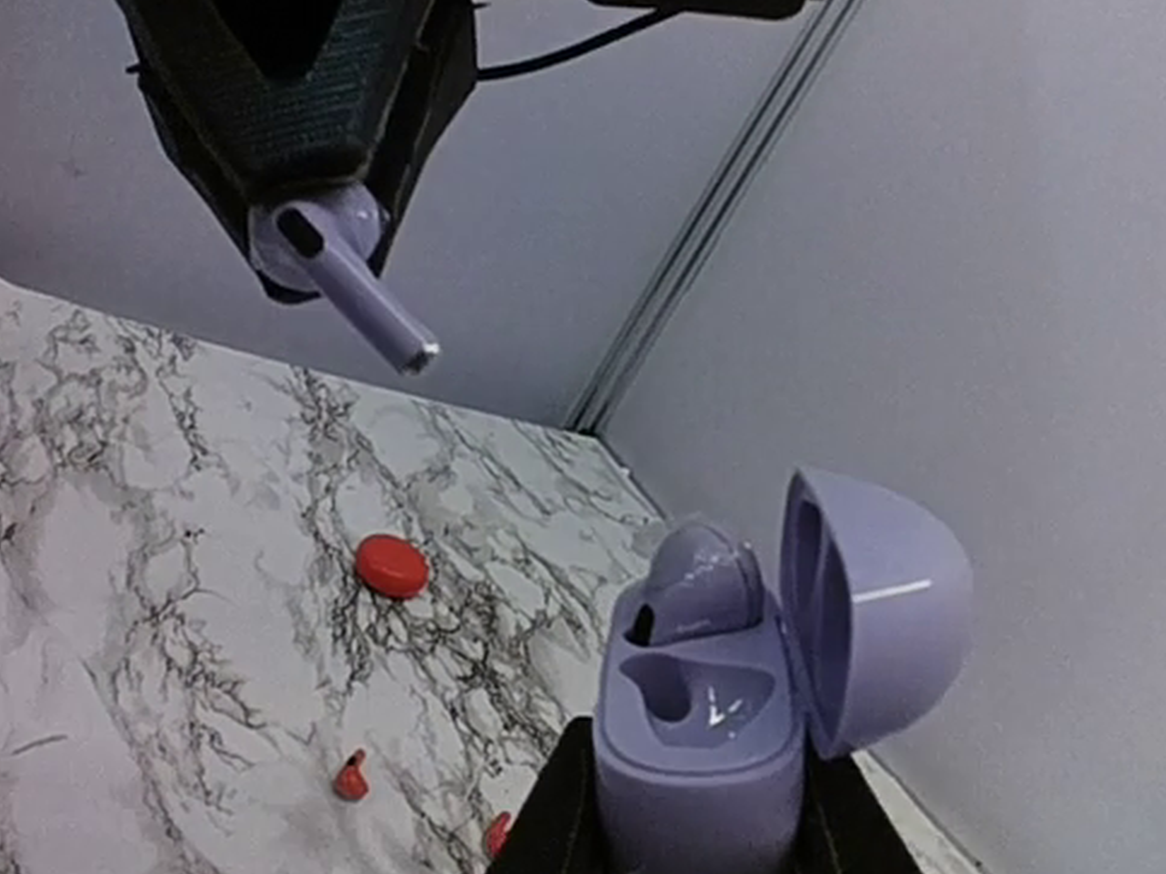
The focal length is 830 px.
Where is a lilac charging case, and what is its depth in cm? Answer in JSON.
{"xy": [704, 721], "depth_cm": 7.3}
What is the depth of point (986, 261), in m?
0.71
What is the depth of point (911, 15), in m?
0.84
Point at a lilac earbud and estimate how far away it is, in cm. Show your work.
Position in the image: (704, 591)
Edges: (645, 588), (756, 568)
Apparent span = sqrt((756 - 645)**2 + (588 - 568)**2) = 113 px
Physical span ~ 1.3 cm
Distance from the camera = focal length * physical span / apparent span = 830 * 1.3 / 113 = 9.5 cm
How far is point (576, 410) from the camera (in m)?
1.00
